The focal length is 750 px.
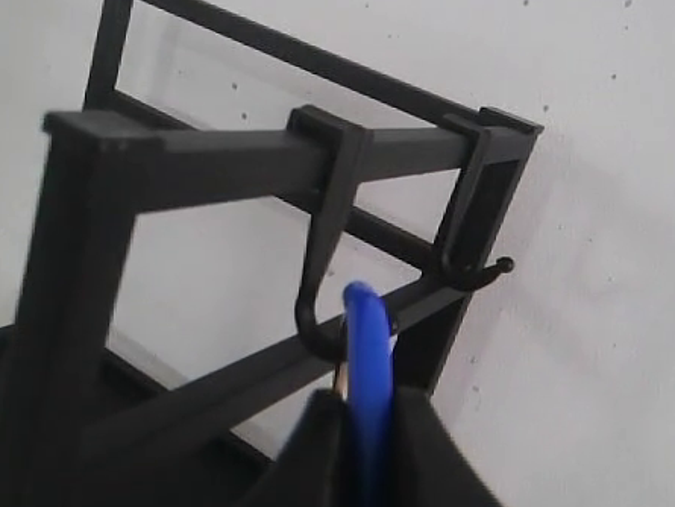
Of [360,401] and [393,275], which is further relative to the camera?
[393,275]

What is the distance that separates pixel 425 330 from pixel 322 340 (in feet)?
0.46

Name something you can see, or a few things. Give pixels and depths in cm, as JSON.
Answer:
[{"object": "black metal hook", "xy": [320, 266], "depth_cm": 16.3}]

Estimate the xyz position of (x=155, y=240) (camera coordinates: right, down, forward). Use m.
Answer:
(-0.101, -0.007, 0.420)

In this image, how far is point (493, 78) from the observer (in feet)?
1.00

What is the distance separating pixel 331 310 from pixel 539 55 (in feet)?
0.50

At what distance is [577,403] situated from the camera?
30.5 cm

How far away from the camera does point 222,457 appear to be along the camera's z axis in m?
0.38

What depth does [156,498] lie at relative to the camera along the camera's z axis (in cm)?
34.3

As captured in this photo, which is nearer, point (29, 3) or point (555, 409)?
point (555, 409)

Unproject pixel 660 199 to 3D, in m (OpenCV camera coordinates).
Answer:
(0.121, -0.020, 0.277)

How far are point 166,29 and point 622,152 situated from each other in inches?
9.47

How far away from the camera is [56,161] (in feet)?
0.33

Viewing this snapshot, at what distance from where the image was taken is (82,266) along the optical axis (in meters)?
0.11

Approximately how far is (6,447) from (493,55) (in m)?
0.24

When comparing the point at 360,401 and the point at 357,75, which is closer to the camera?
the point at 360,401

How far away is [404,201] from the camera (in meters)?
0.33

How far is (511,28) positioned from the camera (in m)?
0.30
